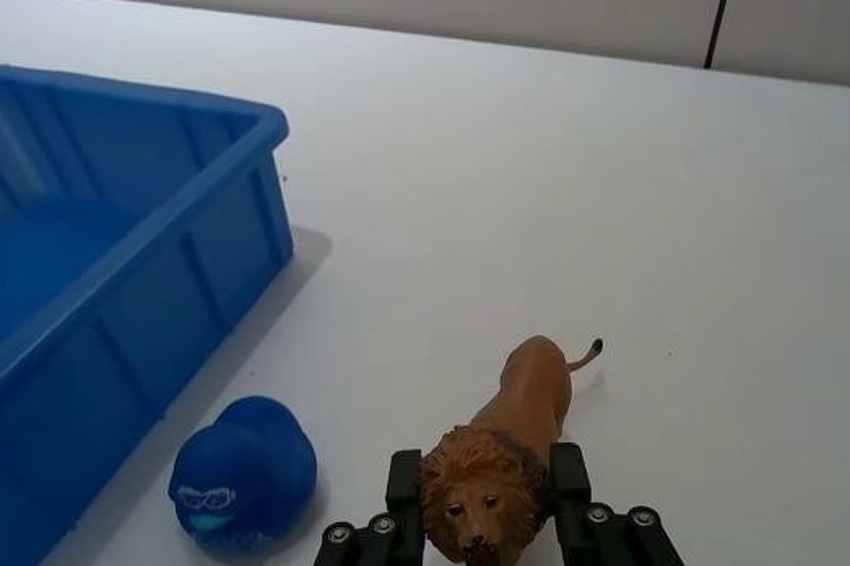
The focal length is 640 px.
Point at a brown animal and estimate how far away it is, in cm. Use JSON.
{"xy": [483, 477], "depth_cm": 15.6}
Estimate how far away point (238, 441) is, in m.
0.18
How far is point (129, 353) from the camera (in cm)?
21.8
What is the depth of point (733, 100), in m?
0.42
